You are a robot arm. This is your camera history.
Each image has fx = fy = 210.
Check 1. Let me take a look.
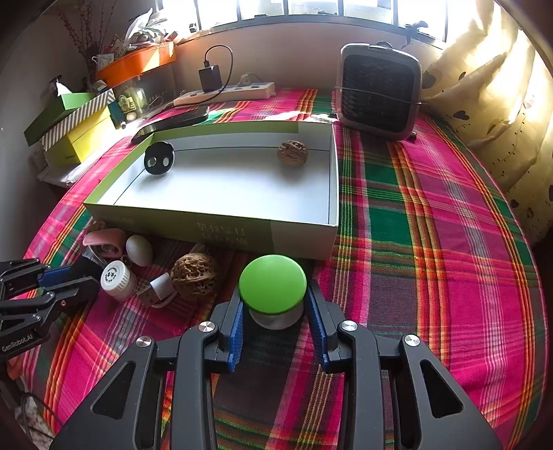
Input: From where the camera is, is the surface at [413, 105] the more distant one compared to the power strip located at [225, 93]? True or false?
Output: False.
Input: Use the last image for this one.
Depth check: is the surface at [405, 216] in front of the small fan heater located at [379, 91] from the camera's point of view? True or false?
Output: True.
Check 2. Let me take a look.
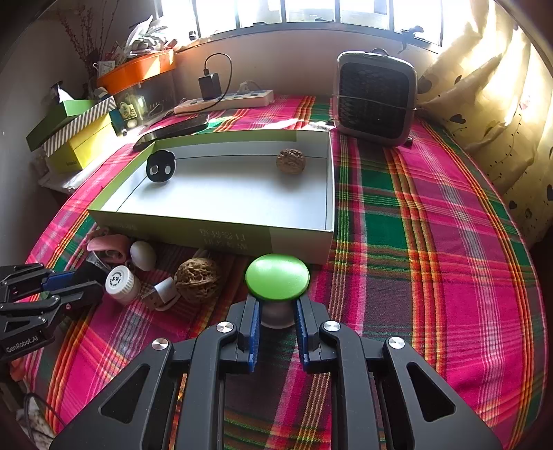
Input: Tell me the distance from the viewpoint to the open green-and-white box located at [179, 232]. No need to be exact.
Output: 15 centimetres.
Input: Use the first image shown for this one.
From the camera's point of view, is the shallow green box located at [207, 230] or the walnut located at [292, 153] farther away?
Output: The walnut.
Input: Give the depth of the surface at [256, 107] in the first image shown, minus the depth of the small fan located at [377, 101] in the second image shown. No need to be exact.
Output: 14 centimetres.
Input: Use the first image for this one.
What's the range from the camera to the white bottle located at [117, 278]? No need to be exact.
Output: 12 centimetres.
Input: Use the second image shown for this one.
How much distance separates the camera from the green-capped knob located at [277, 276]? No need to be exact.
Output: 11 centimetres.
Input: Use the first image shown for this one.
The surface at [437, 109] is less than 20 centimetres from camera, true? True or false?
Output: False.
